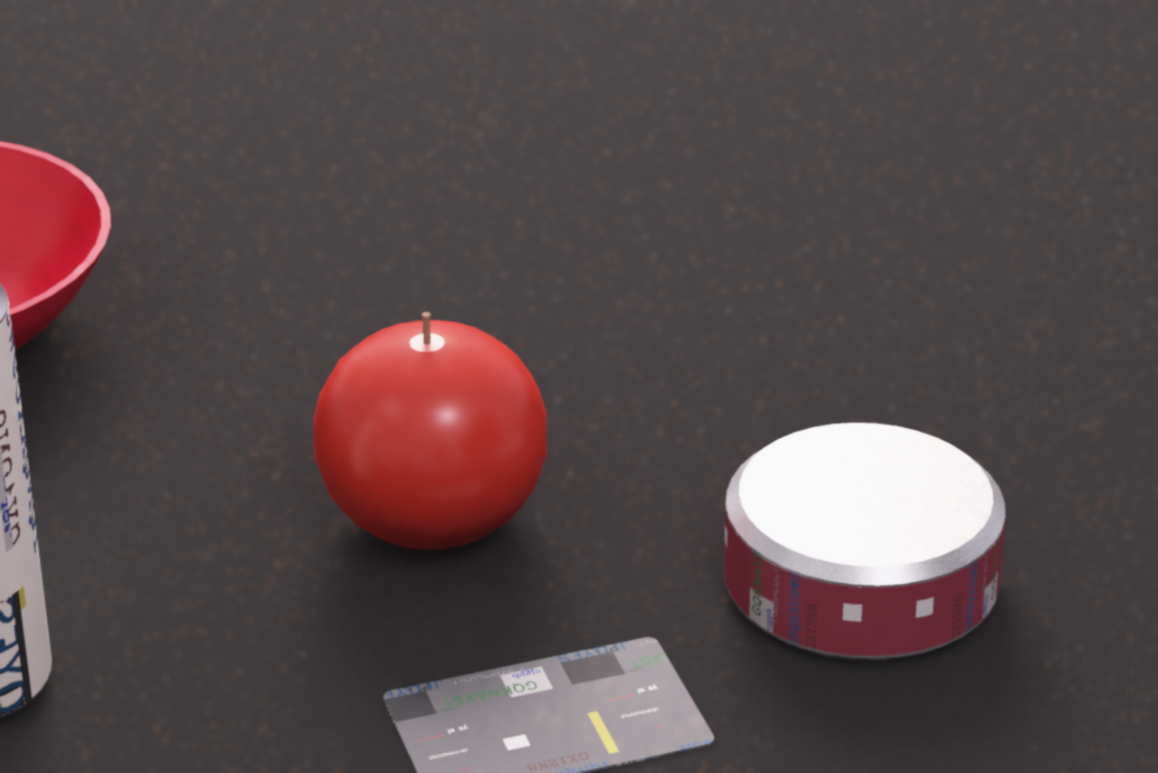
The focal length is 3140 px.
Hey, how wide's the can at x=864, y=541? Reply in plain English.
In reality, the can at x=864, y=541 is 3.3in wide.

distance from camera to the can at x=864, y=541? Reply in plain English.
Looking through the camera, the can at x=864, y=541 is about 36.8in away.

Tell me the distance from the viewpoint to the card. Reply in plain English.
The depth of the card is 36.2in.

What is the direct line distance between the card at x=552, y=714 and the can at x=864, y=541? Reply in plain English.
Taking depth into account, the card at x=552, y=714 and the can at x=864, y=541 are 4.2in apart.

